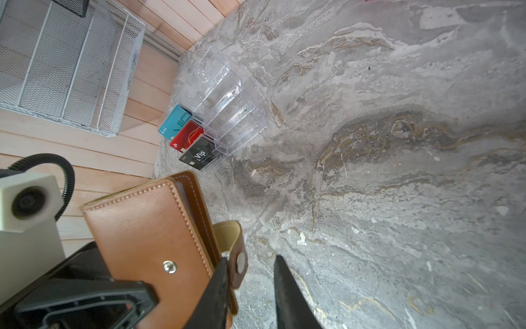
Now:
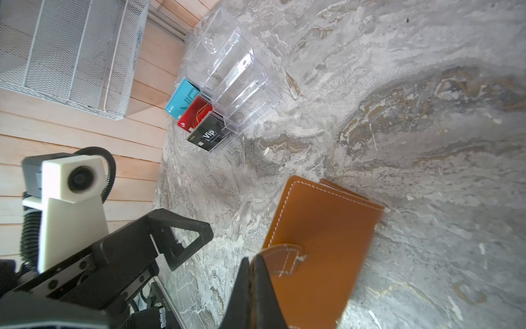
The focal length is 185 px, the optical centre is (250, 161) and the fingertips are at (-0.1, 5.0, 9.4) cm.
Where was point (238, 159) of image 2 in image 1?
[228, 179]
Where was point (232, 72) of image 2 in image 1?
[222, 100]
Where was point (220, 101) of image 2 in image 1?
[212, 124]
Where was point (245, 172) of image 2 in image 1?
[234, 192]
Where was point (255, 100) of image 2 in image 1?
[243, 124]
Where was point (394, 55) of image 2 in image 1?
[359, 96]
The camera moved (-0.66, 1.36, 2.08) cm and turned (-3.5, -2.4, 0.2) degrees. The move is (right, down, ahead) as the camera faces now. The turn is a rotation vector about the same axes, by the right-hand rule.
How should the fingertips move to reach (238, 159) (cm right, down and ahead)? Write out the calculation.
Match in image 1: (228, 179)
Lens distortion: small
With the camera's turn undone = (228, 179) rotated by (3.5, 2.4, -0.2) degrees = (236, 168)
Shift in y = 168 − 159 = 9 px, too small to triangulate
Estimated depth ≈ 32.3 cm
Right of the camera = (x − centre x) × depth ÷ focal length = (238 − 250) × 32.3 ÷ 185 = -2.1 cm
Down from the camera = (y − centre y) × depth ÷ focal length = (159 − 161) × 32.3 ÷ 185 = -0.3 cm
From the fingertips = (right, down, depth) − fingertips = (-2.1, -0.3, 32.3) − (-0.1, 5.0, 9.4) = (-2.0, -5.3, 22.9) cm
If I closed now, would that point be between the fingertips? no
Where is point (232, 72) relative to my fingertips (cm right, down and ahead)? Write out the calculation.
Match in image 1: (222, 100)
Lens distortion: small, but non-square pixels can throw off triangulation
Estimated depth ≈ 28.3 cm
Right of the camera ≈ -2.8 cm
Down from the camera ≈ -12.8 cm
From the fingertips = (right, down, depth) − fingertips = (-2.8, -12.8, 28.3) − (-0.1, 5.0, 9.4) = (-2.7, -17.8, 18.9) cm
If I closed now, would that point be between the fingertips? no
